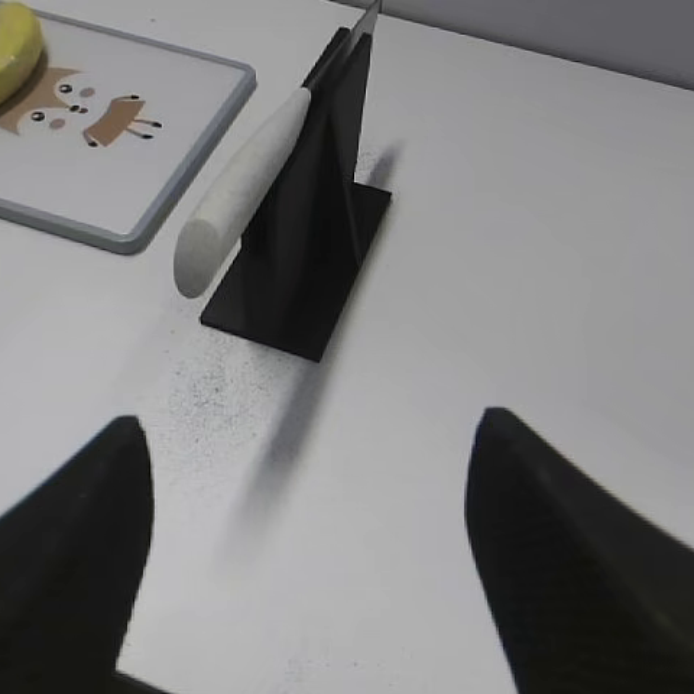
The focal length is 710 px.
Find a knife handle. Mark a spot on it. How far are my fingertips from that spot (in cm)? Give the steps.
Where the fingertips would meet: at (315, 468), depth ≈ 12.1 cm
Knife handle: at (224, 213), depth ≈ 27.4 cm
Ahead = object depth - fingertip depth = 27.4 - 12.1 = 15.3 cm
Right of the fingertips ≈ -3.7 cm
Down from the fingertips ≈ -6.7 cm
Distance = √(ahead² + right² + down²) = √(15.3² + (-3.7)² + (-6.7)²) = 17.1 cm
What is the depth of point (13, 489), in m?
0.355
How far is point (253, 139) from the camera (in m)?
0.308
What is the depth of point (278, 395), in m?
0.398
